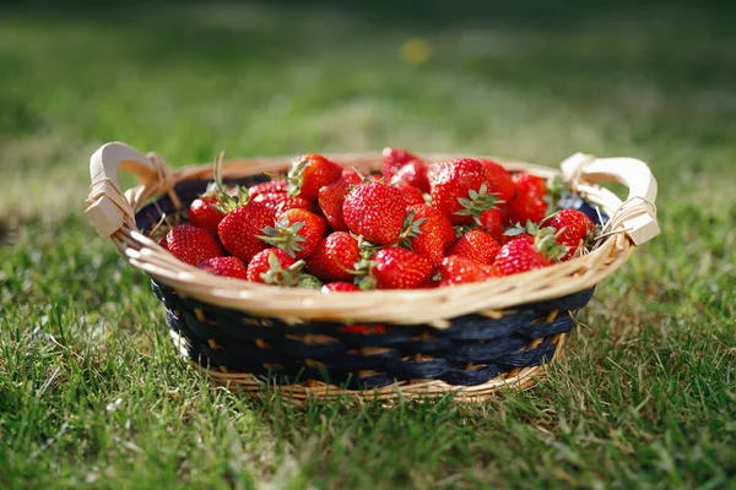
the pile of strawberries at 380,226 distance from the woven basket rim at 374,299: 8.9 cm
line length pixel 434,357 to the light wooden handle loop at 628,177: 20.0 cm
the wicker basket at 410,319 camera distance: 59.3 cm
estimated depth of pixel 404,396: 65.2 cm
